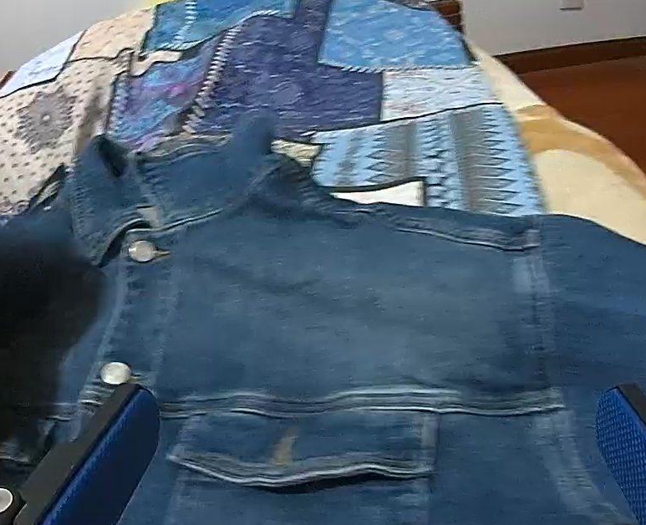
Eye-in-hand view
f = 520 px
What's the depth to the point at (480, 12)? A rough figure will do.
1.44 m
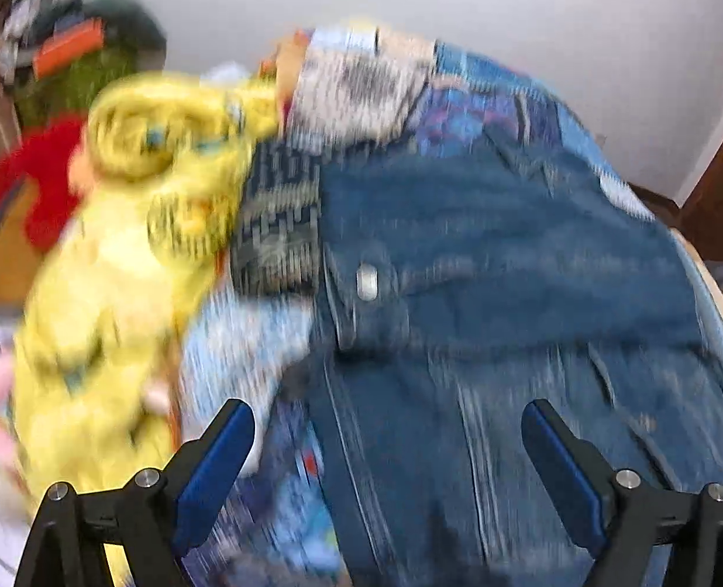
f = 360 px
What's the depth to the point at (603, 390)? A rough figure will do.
0.22 m
